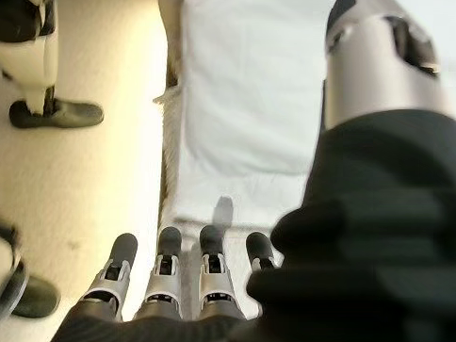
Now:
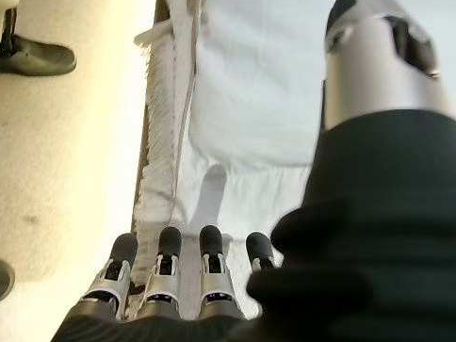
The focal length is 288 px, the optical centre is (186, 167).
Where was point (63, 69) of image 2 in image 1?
[94, 121]
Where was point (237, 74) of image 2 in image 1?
[224, 129]
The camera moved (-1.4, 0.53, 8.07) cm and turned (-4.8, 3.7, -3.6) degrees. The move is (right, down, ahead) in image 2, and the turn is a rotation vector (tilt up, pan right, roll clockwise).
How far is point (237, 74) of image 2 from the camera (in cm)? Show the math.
Same point in image 1: (224, 129)
Lens distortion: small
Without the rotation = (224, 129) rotated by (4.8, -3.7, 3.6) degrees = (209, 106)
Shift in y = 106 - 74 = 32 px
Pixels from centre = 106 - 167 = -61 px
Depth = (focal length * move down - pixels from centre * move ahead) / shift = (288 * 0.53 - (-61) * 8.07) / 32 = (152.64 - (-492.27)) / 32 = 644.91 / 32 = 20.2 cm
